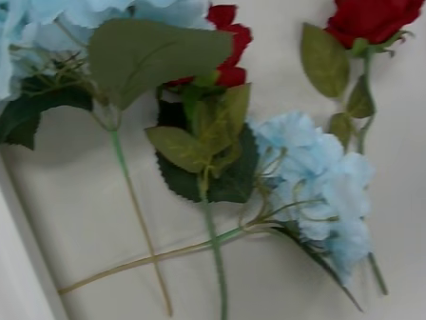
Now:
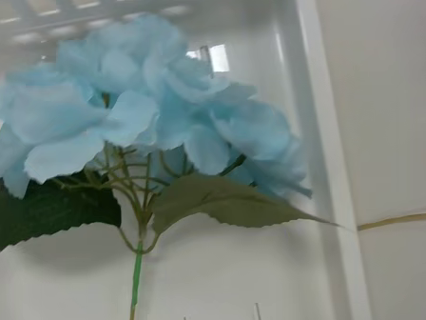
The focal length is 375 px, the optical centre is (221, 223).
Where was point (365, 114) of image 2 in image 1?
[62, 187]
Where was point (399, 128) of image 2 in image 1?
[95, 193]
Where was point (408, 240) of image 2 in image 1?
[121, 285]
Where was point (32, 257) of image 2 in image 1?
out of view
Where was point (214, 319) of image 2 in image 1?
out of view
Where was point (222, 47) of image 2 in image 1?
out of view
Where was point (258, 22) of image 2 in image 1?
out of view
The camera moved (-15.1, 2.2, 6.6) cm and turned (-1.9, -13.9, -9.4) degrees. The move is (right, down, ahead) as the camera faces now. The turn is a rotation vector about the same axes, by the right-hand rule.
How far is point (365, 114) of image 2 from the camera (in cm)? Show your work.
Same point in image 1: (62, 187)
Lens distortion: small
Without the rotation = (62, 187) rotated by (1.9, 13.9, 9.4) degrees = (169, 160)
Shift in x = 169 − 365 = -196 px
Pixels from centre = 169 − 221 = -52 px
Depth = (focal length × move right − pixels from centre × move ahead) ÷ shift = (375 × (-15.1) − (-52) × 6.6) ÷ (-196) = (-5662.5 − (-343.2)) ÷ (-196) = -5319.3 ÷ (-196) = 27.1 cm
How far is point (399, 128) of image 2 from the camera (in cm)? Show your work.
Same point in image 1: (95, 193)
Lens distortion: small
Without the rotation = (95, 193) rotated by (1.9, 13.9, 9.4) degrees = (197, 170)
Shift in x = 197 − 399 = -202 px
Pixels from centre = 197 − 221 = -24 px
Depth = (focal length × move right − pixels from centre × move ahead) ÷ shift = (375 × (-15.1) − (-24) × 6.6) ÷ (-202) = (-5662.5 − (-158.4)) ÷ (-202) = -5504.1 ÷ (-202) = 27.2 cm
